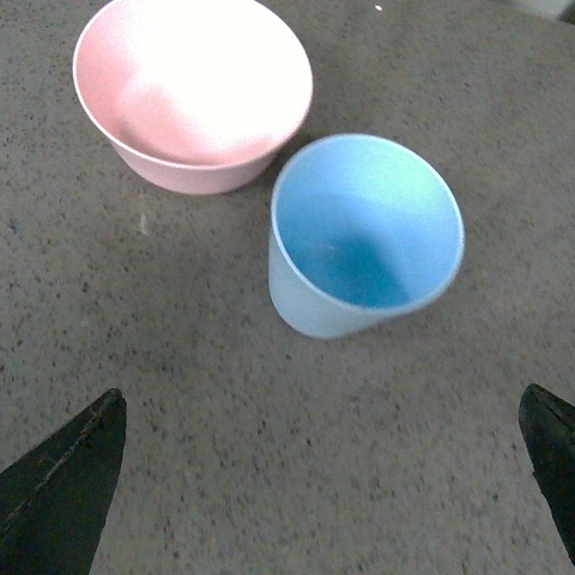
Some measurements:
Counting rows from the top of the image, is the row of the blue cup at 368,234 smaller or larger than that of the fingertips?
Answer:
smaller
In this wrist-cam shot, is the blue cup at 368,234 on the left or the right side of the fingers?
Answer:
right
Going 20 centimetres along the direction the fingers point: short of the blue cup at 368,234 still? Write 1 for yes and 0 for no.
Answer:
0
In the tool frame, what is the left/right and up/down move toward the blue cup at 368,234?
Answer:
right 3.5 centimetres, then down 2.4 centimetres
